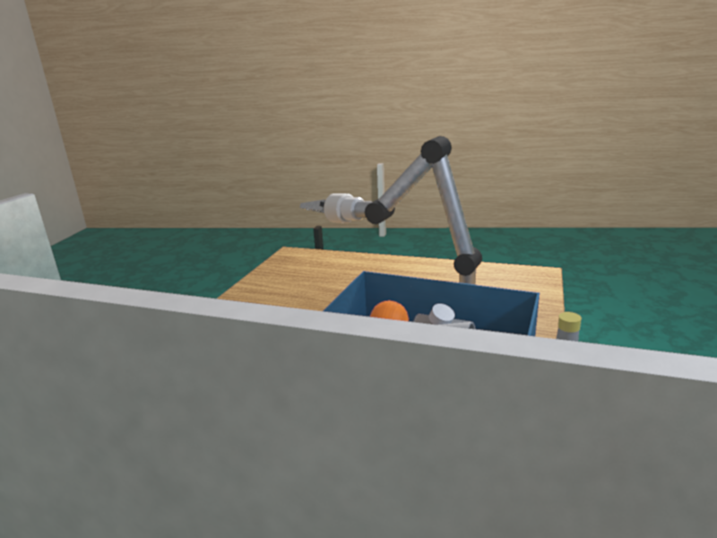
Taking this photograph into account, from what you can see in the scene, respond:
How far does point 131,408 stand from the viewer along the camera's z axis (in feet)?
1.140

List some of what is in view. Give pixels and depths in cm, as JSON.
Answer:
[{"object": "cap", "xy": [441, 315], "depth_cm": 103.5}]

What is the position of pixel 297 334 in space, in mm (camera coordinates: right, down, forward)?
(-33, 35, 275)

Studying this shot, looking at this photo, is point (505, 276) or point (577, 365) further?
point (505, 276)

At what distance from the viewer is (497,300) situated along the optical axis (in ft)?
3.587

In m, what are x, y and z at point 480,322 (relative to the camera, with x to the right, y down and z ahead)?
(0.273, 0.119, 1.129)

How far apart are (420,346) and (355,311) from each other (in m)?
0.928

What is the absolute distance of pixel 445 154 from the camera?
1.181m

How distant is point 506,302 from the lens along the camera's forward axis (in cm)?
108.7

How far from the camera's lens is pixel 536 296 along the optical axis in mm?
1055

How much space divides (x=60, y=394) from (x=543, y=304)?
1.118 meters

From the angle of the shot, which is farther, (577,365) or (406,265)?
(406,265)

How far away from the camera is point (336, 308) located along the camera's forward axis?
3.534 ft

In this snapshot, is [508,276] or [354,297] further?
[508,276]

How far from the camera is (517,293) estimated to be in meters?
1.069

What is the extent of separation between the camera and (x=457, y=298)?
44.45 inches

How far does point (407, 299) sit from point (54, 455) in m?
0.860

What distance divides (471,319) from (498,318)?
0.060 m
